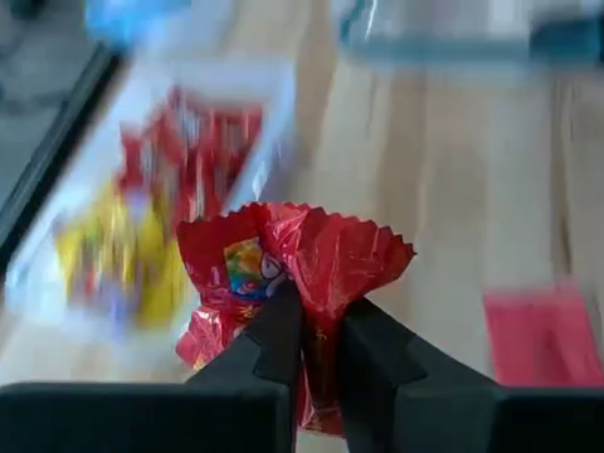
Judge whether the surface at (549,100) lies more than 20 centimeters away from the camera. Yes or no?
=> Yes.
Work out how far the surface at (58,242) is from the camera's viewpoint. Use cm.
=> About 30.9 centimeters.
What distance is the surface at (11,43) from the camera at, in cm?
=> About 265.5 centimeters.
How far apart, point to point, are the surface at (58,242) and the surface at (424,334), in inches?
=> About 10.9 inches.
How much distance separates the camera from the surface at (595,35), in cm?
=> About 24.5 centimeters.
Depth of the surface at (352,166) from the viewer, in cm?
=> About 32.5 centimeters.
